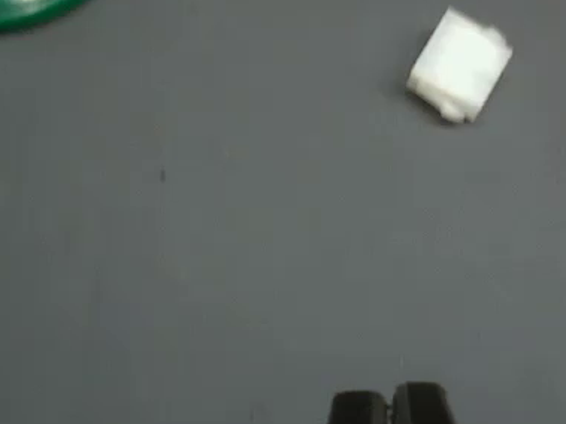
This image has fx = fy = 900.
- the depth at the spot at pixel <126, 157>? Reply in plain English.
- The spot at pixel <126, 157> sits 0.271 m from the camera.
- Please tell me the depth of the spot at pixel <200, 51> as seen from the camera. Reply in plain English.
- From where the picture was taken, the spot at pixel <200, 51> is about 0.281 m away.
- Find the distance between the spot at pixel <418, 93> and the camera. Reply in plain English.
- Relative to the camera, the spot at pixel <418, 93> sits at a depth of 0.278 m.
